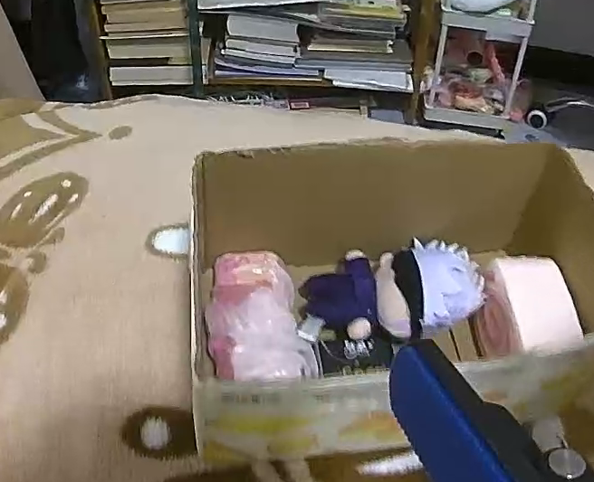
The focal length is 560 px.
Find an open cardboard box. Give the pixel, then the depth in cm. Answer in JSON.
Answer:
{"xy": [383, 174], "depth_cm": 34.1}

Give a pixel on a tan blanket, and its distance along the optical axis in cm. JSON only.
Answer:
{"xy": [21, 409], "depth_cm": 31.0}

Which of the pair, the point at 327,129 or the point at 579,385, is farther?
the point at 327,129

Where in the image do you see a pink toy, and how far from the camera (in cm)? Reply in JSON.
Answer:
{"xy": [252, 318], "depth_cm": 32.7}

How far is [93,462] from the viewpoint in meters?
0.30

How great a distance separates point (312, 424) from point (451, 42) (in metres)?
1.12

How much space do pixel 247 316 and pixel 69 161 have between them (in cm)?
26.3

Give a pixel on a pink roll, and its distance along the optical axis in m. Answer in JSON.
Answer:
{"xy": [532, 305], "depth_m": 0.320}

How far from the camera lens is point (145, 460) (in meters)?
0.30

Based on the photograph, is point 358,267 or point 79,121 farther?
point 79,121

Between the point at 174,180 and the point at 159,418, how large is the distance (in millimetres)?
215

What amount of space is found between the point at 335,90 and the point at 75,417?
997 millimetres

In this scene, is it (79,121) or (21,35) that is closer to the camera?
(79,121)

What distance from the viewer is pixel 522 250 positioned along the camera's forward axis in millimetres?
397

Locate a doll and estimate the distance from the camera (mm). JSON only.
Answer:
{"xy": [401, 291], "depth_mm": 338}

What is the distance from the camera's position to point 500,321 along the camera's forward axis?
1.089ft

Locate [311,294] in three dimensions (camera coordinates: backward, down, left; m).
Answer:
(-0.359, 0.034, -0.010)

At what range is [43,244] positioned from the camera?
406 mm

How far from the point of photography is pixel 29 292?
373 millimetres

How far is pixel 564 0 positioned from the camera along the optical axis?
4.141 ft

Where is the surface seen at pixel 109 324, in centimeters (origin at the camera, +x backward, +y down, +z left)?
(-35.9, 5.8, 12.4)

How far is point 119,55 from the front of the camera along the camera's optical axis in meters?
1.05
